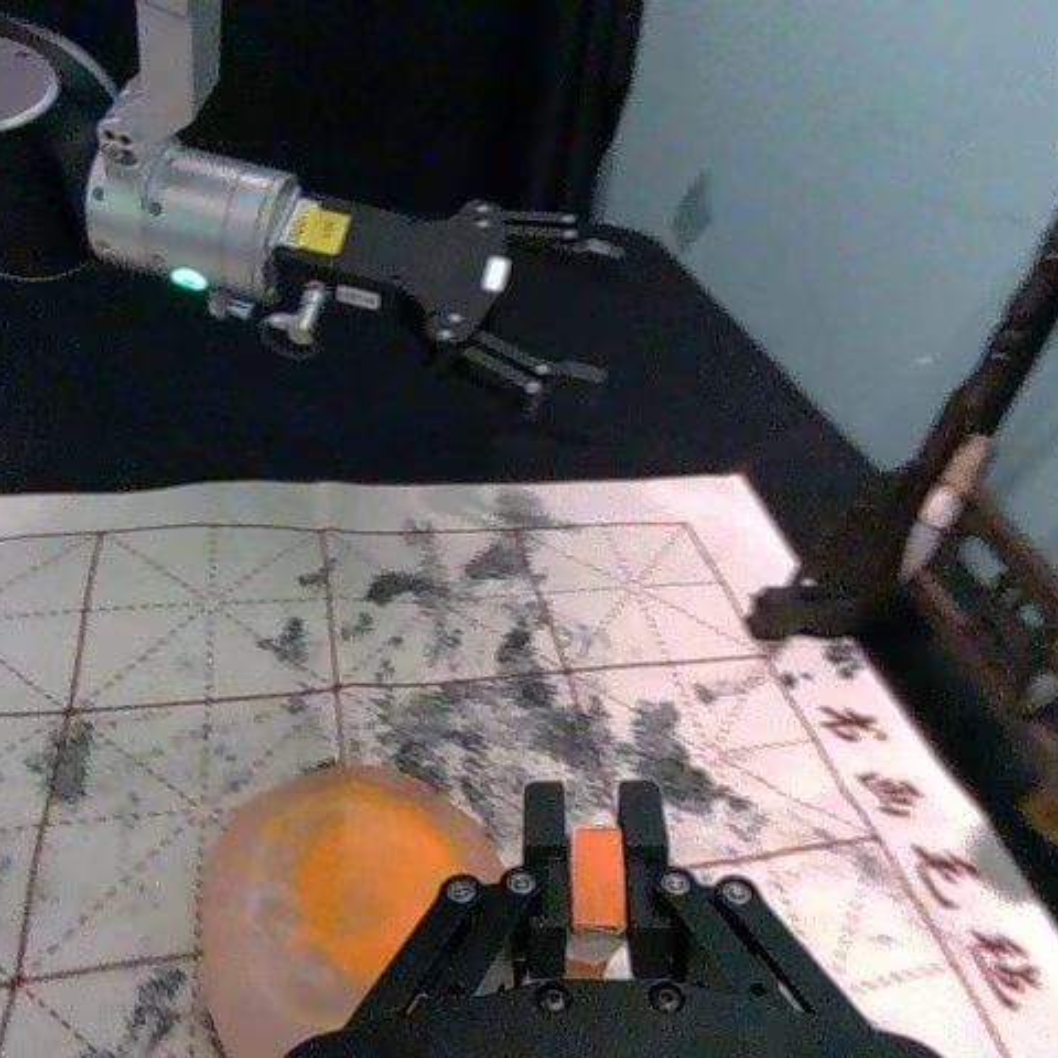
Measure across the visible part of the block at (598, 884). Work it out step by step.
True size: about 1.6 cm
Endpoints: (598, 827), (598, 931)
Size in pixels = 931 - 827 = 104 px
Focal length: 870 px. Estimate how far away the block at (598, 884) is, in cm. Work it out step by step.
Distance from the camera = focal length * true size / size in pixels = 870 * 1.6 / 104 = 13.4 cm
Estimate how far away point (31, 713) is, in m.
0.322
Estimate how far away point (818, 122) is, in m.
0.611
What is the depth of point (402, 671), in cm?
36.7
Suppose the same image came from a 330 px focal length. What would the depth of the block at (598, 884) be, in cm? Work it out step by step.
Distance from the camera = focal length * true size / size in pixels = 330 * 1.6 / 104 = 5.1 cm
